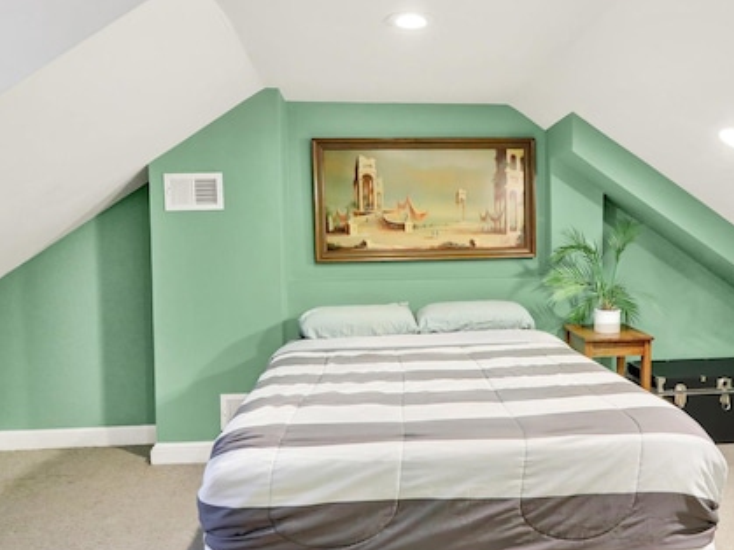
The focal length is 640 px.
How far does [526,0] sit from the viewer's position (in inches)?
92.8

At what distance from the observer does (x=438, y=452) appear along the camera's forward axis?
1.86 meters

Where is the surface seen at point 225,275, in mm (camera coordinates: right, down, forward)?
(-812, 3, 3811)

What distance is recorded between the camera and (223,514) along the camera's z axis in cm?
182

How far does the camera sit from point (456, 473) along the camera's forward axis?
6.03 feet

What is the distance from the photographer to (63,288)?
4120 millimetres

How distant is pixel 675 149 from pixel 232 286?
8.42ft

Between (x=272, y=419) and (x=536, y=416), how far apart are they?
2.85 feet

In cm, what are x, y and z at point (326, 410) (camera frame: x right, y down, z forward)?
(-13, 46, 220)

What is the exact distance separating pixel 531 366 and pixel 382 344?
87 centimetres

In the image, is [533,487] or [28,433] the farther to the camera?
[28,433]

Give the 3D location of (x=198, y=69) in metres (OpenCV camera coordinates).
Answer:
(-0.74, -0.92, 2.93)

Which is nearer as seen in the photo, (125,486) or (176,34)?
(176,34)

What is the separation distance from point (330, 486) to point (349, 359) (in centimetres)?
120

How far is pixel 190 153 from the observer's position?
3.77 meters

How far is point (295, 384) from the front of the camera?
8.45 ft

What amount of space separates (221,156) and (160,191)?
40cm

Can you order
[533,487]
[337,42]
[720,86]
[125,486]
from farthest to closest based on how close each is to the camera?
[125,486]
[337,42]
[720,86]
[533,487]

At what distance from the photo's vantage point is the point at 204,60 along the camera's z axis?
113 inches

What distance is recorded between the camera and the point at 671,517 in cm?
180

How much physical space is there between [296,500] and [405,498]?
1.00 ft

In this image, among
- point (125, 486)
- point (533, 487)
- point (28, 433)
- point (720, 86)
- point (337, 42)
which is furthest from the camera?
point (28, 433)
